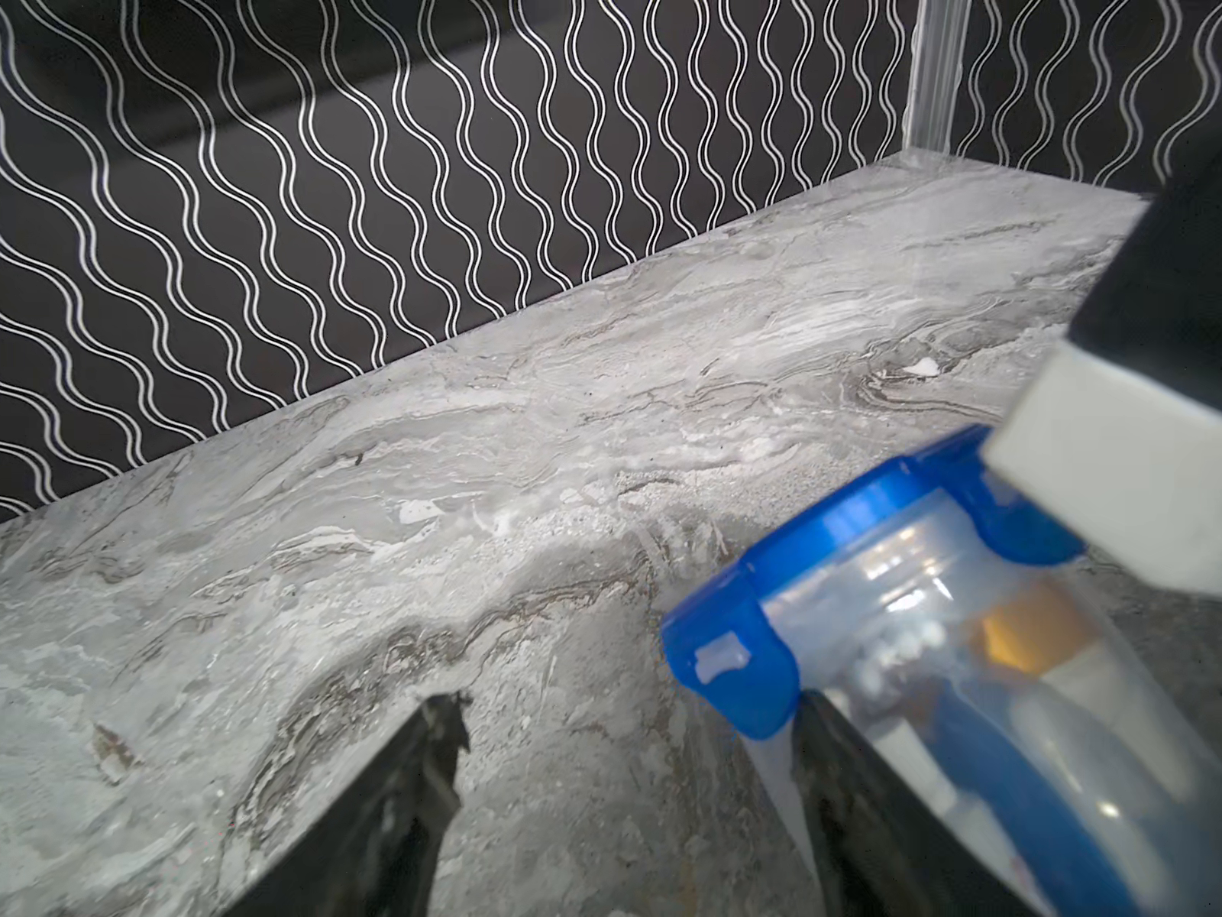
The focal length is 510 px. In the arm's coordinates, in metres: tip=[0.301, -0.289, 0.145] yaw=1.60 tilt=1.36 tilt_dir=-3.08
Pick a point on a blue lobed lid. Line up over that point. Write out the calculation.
Blue lobed lid: at (743, 659)
Spot straight below the gripper: (694, 902)
Error right in the picture ≈ 0.023 m
Error up in the picture ≈ 0.007 m
Picture right, in the arm's axes = (cos(yaw), sin(yaw)) = (cos(1.60), sin(1.60)) = (-0.029, 1.000)
Picture up, in the arm's axes = (-sin(yaw), cos(yaw)) = (-1.000, -0.029)
Move = error right * picture right + error up * picture up = 0.023 * (-0.029, 1.000) + 0.007 * (-1.000, -0.029) = (-0.008, 0.023) m
Goal = tip + move = (0.301, -0.289) + (-0.008, 0.023) = (0.293, -0.266) m
Distance to move = sqrt((-0.008)^2 + 0.023^2) = 0.024 m
Lined up already (within 0.02 m)? 0.024 >= 0.02, so no
